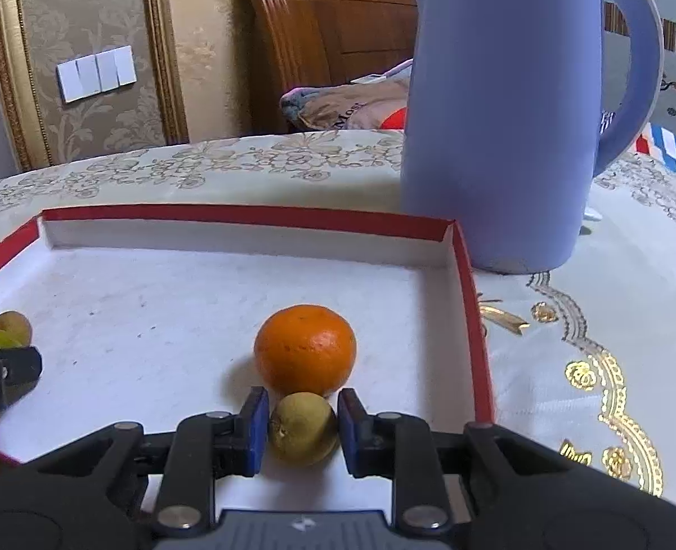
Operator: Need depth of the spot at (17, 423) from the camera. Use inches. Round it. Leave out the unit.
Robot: 6
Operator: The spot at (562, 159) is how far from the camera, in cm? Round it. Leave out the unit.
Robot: 24
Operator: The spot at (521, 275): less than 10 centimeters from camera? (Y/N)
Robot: N
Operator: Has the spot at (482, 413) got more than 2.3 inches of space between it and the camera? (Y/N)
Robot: Y
